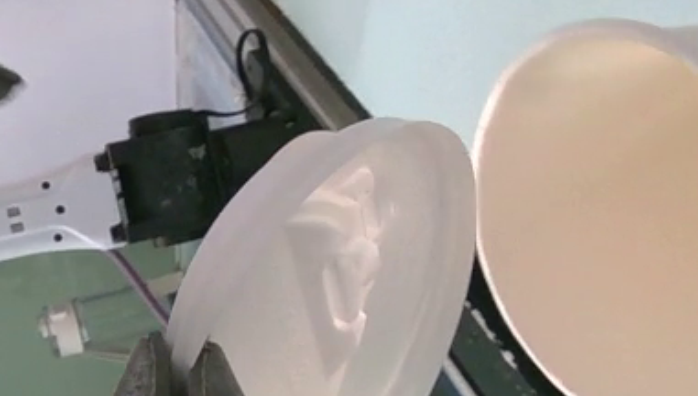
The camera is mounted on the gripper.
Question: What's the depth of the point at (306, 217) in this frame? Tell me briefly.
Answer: Around 15.4 cm.

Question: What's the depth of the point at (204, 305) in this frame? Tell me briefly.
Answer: Looks like 13.2 cm.

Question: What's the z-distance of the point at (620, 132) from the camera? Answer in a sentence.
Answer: The point at (620, 132) sits about 20.9 cm away.

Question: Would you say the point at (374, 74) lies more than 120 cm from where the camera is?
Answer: Nope.

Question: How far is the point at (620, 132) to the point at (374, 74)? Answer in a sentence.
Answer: I get 28.5 cm.

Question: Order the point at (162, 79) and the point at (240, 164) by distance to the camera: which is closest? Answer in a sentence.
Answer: The point at (240, 164) is the nearer one.

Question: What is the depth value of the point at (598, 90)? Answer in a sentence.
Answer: That's 19.8 cm.

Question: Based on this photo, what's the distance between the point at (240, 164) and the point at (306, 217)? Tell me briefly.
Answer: 40.1 cm

